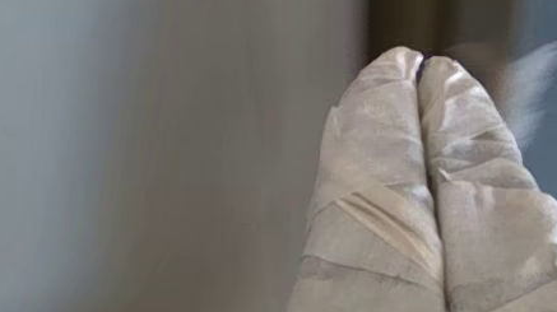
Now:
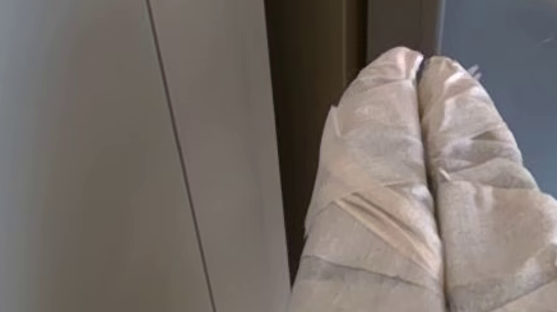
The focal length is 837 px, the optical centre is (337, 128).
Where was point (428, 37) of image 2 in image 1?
[514, 9]
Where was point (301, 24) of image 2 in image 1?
out of view
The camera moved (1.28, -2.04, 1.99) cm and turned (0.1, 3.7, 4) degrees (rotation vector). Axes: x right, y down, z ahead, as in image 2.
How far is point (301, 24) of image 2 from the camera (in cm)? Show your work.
Match in image 1: out of view, so can't triangulate
Depth ≈ 46.2 cm
